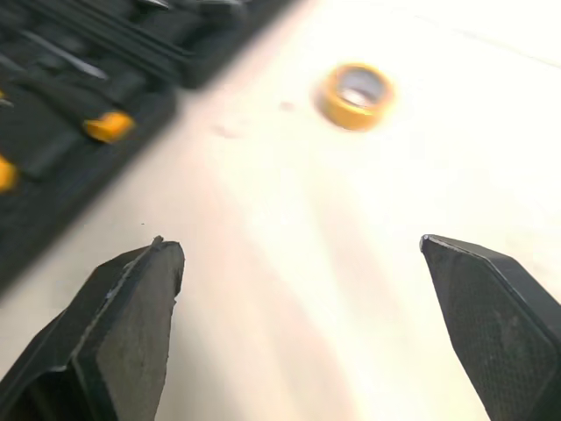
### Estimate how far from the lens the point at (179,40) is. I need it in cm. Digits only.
21.8

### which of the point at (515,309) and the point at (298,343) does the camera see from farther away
point at (298,343)

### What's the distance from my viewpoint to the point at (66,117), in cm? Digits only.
20.2

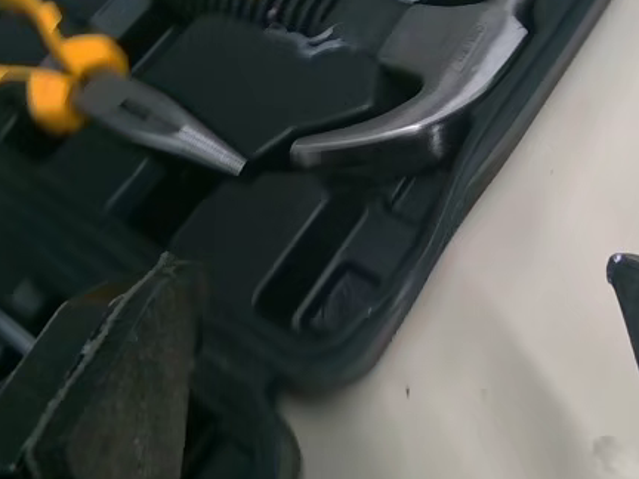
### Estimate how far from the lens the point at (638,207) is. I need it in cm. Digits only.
15.3

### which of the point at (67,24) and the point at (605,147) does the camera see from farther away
point at (67,24)

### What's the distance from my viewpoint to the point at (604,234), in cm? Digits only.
15.2

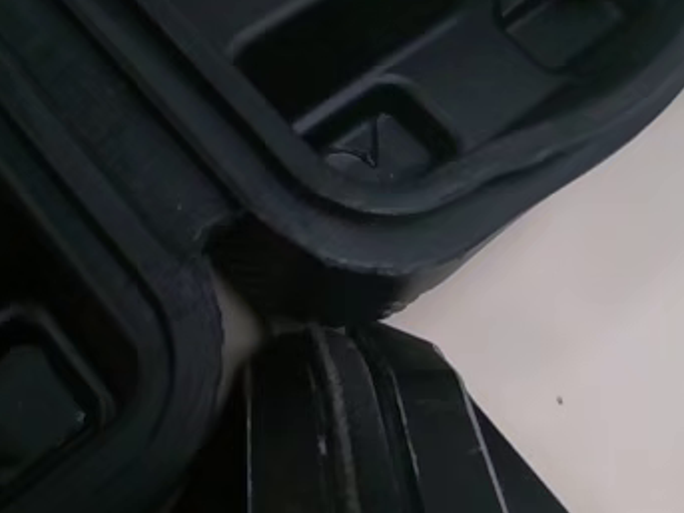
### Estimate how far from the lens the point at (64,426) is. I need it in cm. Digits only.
8.4

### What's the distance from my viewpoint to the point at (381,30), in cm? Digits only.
9.9

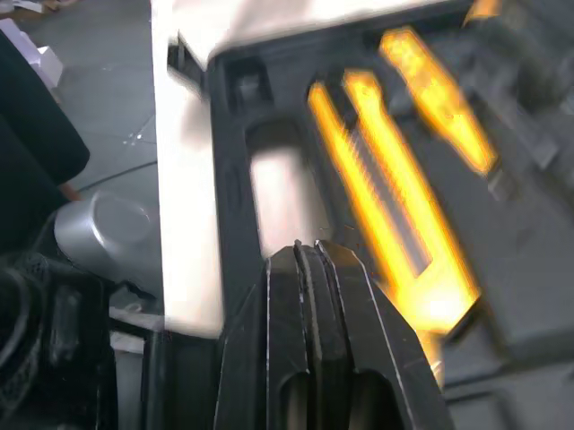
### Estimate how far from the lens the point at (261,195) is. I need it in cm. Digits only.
15.1

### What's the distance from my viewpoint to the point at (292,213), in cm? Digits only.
14.4

